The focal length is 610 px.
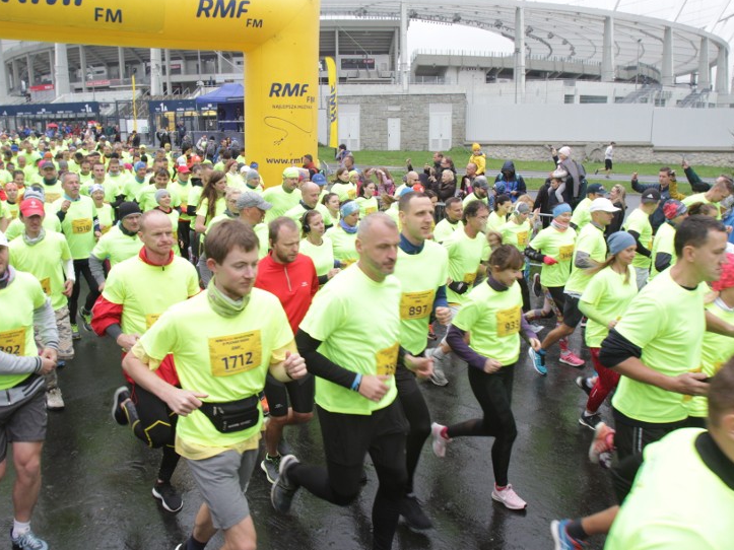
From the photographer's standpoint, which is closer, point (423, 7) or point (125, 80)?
point (423, 7)

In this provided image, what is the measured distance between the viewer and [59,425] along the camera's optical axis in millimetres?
5464

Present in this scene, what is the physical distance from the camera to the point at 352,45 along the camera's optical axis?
66566mm

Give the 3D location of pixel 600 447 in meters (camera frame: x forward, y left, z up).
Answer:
(3.78, -1.43, -1.05)

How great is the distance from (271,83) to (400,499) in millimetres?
9872

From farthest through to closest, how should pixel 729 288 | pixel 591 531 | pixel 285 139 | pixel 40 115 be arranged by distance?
1. pixel 40 115
2. pixel 285 139
3. pixel 729 288
4. pixel 591 531

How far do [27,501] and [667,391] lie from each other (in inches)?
146

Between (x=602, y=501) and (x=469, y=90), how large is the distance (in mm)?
39163

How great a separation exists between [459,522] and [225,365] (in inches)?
82.9

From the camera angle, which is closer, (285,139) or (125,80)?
(285,139)

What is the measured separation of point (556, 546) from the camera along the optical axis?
11.1 feet

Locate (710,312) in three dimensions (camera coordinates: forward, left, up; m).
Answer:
(3.99, -2.21, -0.24)

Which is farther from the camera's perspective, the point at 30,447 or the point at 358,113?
the point at 358,113

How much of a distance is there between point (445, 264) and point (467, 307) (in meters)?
0.42

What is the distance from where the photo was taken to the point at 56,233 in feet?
20.3

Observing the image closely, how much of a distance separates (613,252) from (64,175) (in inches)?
282

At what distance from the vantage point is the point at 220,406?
300 cm

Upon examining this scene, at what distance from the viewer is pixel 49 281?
612 cm

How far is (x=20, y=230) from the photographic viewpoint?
21.6ft

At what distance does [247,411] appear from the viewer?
3.06m

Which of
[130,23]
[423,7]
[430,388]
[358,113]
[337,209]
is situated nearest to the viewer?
[430,388]

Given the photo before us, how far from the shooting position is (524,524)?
4111mm

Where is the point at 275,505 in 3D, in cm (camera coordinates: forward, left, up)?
(387, 58, -146)
